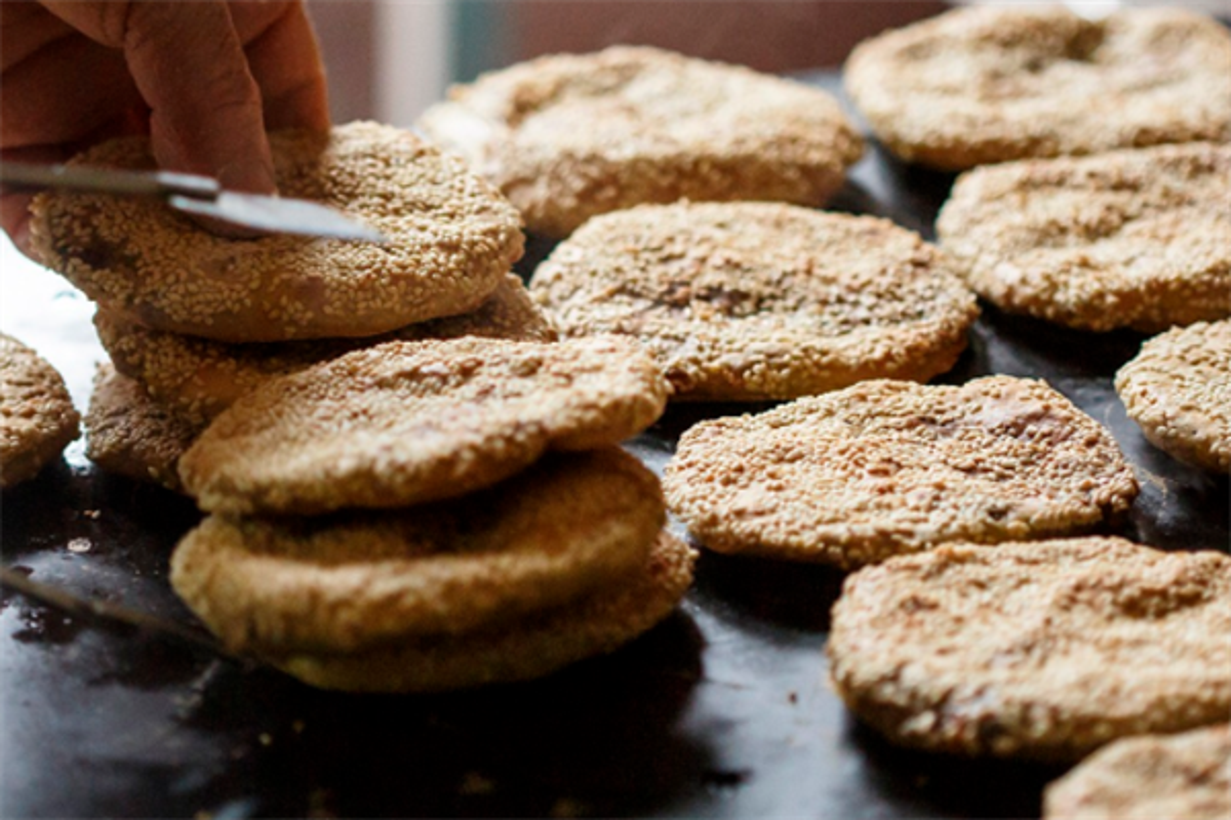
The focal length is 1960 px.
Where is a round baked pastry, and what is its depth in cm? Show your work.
Pixel: (294, 267)
Endpoints: (40, 255), (520, 230)
Apparent size = √((520 - 40)² + (255 - 230)²) = 481 px
Physical size ≈ 10.3 cm
Depth = focal length × physical size / apparent size = 1960 × 10.3 / 481 = 42.0 cm
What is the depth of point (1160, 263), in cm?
49.0
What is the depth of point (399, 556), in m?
0.350
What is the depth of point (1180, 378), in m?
0.439
